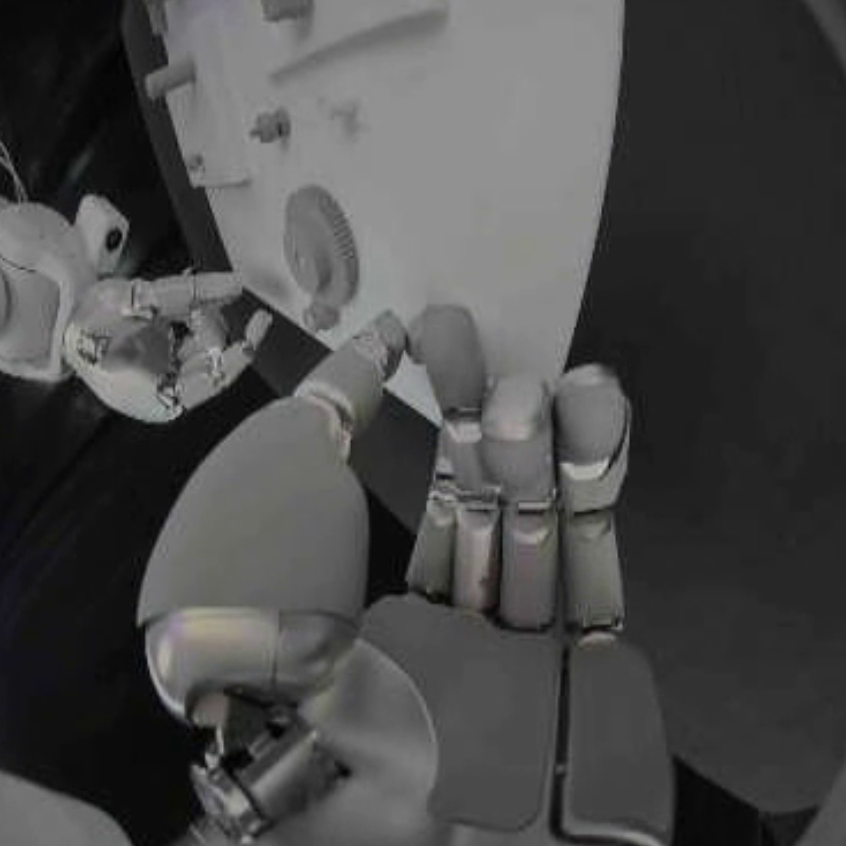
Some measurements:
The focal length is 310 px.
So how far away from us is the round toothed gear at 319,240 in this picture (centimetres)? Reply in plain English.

The round toothed gear at 319,240 appears at a camera distance of 15.7 centimetres.

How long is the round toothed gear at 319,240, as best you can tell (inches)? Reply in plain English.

In real life, the round toothed gear at 319,240 is about 3.0 inches long.

